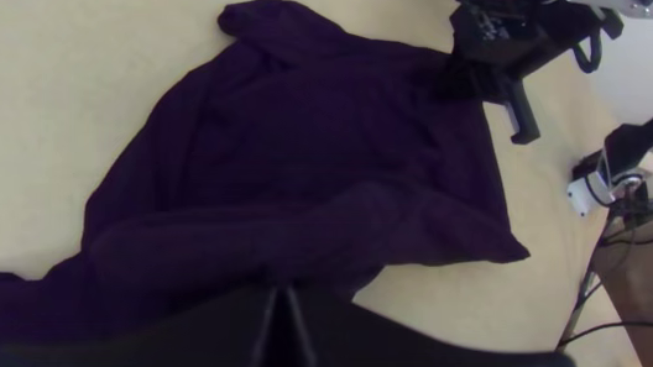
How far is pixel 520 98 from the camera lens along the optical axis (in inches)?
13.74

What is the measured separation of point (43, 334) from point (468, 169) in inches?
17.39

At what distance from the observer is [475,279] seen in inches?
17.52

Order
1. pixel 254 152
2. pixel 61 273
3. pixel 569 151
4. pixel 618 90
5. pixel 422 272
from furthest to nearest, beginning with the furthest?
pixel 618 90, pixel 569 151, pixel 422 272, pixel 254 152, pixel 61 273

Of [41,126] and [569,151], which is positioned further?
[569,151]

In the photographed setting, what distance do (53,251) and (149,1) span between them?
27.9 cm

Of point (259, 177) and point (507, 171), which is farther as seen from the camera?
point (507, 171)

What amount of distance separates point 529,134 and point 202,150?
0.285m

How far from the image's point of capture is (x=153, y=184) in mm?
327

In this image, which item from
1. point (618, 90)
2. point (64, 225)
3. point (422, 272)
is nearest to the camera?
point (64, 225)

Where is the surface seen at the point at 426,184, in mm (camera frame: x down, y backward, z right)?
(1, -426, 101)

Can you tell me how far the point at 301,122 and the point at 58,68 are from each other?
0.246 metres

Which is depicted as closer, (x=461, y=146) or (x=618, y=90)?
(x=461, y=146)

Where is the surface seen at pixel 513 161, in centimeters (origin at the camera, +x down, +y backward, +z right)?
(-2.9, -53.4, 25.2)

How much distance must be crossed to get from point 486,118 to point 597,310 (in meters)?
0.337

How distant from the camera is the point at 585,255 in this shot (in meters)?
0.542

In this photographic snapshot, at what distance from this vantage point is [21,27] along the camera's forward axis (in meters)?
0.336

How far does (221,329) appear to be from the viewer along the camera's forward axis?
0.065 m

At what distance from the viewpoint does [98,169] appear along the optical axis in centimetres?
33.0

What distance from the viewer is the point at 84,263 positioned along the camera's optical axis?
0.280m

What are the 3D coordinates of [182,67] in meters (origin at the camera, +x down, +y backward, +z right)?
(-0.115, -0.394, -0.141)

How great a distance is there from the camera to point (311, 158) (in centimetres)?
39.8

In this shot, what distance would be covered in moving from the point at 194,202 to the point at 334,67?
0.207 meters
